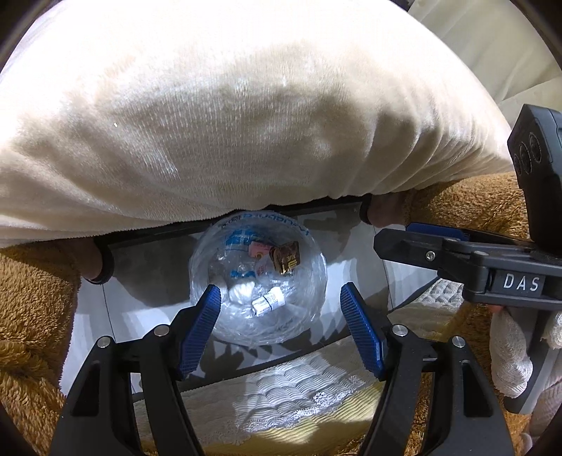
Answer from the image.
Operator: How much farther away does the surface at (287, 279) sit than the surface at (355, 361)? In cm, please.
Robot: 18.6 cm
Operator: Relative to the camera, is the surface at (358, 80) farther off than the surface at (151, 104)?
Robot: yes
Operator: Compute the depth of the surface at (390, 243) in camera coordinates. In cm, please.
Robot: 11.7 cm
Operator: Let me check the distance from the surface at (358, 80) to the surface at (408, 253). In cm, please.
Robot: 10.2 cm
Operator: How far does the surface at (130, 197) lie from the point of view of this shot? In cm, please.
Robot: 11.0 cm
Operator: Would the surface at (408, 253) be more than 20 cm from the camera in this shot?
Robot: no
